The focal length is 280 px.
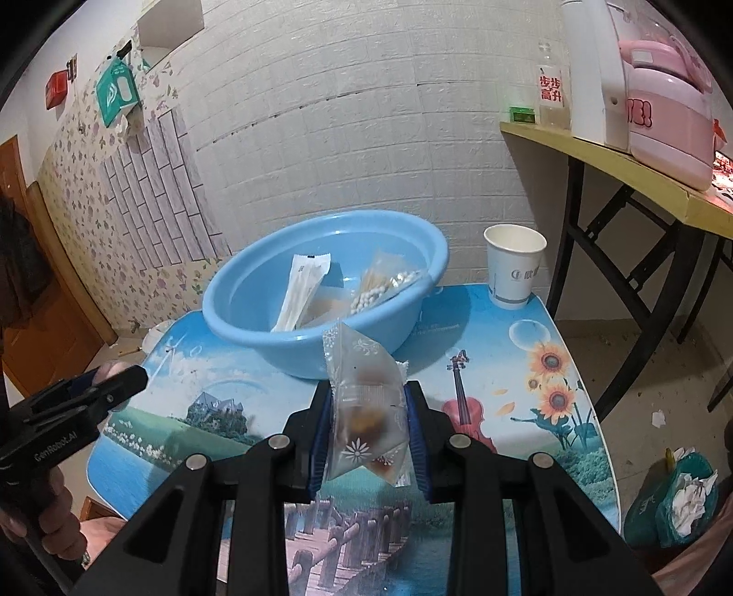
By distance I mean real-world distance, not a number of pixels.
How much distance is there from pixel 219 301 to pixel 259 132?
629mm

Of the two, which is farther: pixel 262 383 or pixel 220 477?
pixel 262 383

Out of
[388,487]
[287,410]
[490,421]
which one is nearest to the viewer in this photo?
[388,487]

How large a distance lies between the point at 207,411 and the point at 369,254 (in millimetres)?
282

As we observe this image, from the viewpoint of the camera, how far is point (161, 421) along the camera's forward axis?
0.25 m

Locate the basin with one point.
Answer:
(315, 339)

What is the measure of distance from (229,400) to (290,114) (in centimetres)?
69.9

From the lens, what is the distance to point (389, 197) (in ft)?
2.34

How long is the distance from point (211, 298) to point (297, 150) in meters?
0.59

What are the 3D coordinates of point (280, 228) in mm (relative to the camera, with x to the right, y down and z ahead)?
(-275, -272, 824)

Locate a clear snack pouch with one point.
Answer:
(367, 412)

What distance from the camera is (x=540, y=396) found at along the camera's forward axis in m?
0.21

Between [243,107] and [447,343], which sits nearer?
[447,343]

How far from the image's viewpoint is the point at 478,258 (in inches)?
30.88

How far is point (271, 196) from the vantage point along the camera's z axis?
0.76 metres

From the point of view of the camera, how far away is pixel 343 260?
386 millimetres

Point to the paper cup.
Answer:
(513, 270)

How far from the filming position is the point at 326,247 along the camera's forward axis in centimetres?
38.4

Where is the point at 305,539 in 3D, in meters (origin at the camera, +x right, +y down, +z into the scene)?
(-0.045, 0.162, 0.151)

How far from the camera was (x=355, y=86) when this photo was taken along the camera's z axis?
52.1 centimetres
